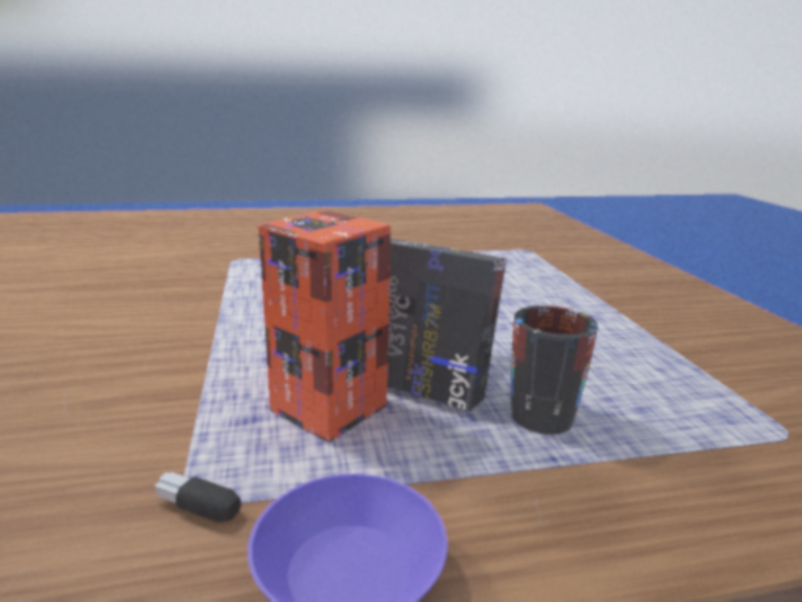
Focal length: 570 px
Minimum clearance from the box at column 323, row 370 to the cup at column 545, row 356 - 0.079 m
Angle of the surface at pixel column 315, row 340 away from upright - 0°
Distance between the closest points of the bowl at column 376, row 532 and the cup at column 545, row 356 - 0.111 m
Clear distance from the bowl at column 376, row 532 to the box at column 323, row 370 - 0.056 m
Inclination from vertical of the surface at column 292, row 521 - 39°
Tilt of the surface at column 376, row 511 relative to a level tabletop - 49°
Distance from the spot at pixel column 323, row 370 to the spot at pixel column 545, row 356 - 0.132 m
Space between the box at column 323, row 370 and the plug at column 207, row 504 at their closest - 0.068 m
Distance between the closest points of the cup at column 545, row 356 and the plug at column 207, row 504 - 0.177 m
